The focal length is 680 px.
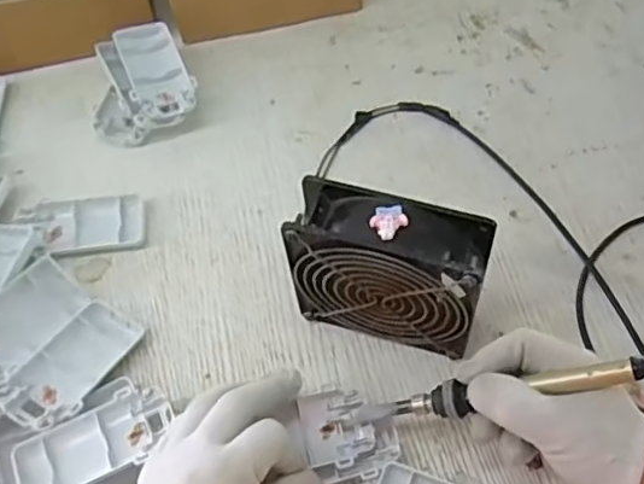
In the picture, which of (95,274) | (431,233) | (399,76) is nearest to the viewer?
(431,233)

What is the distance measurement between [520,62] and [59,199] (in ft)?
1.330

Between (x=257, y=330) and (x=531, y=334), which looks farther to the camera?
(x=257, y=330)

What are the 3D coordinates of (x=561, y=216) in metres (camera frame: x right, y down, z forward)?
(0.188, -0.020, 0.523)

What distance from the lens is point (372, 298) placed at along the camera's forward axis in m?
0.432

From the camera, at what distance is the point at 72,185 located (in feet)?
1.889

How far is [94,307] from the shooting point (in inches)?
19.77

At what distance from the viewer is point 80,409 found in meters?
0.453

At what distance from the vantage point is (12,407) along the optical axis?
0.449 meters

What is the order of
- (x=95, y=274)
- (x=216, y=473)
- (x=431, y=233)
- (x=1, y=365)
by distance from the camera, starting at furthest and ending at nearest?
(x=95, y=274) → (x=1, y=365) → (x=431, y=233) → (x=216, y=473)

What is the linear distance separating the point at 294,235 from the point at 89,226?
215mm

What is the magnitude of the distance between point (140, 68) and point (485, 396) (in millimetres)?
390

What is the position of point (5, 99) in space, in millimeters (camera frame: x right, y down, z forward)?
(-265, -119, 621)

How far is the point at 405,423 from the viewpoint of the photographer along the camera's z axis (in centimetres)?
44.7

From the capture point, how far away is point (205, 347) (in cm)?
49.5

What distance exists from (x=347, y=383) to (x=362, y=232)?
127 millimetres

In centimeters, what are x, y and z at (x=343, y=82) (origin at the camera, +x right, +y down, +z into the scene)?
(2.0, -14.0, 61.5)

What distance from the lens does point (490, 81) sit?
0.599 m

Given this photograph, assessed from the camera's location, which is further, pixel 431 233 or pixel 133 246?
pixel 133 246

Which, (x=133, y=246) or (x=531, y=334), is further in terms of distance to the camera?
(x=133, y=246)

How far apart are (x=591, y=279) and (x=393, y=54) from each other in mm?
273

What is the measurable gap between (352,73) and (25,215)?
0.291 meters

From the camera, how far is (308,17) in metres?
0.650
